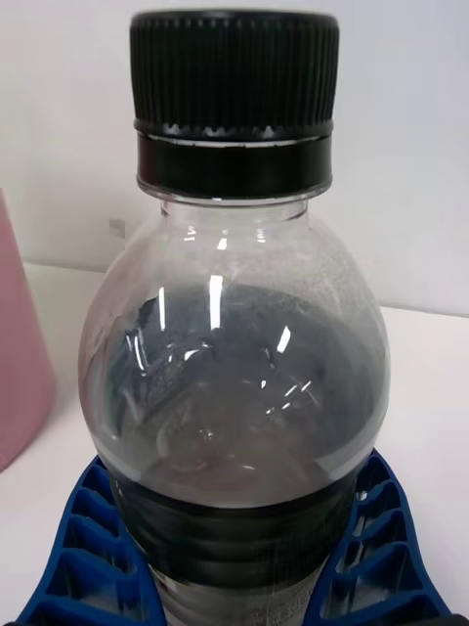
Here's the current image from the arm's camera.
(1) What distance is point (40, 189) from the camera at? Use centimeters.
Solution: 35.1 cm
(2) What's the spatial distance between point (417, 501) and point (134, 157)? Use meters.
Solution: 0.320 m
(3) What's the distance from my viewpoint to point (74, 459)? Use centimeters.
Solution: 22.4 cm
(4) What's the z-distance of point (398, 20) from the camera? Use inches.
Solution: 9.8 in
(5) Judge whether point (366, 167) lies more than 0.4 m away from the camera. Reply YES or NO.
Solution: NO
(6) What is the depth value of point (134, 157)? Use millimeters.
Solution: 323 mm
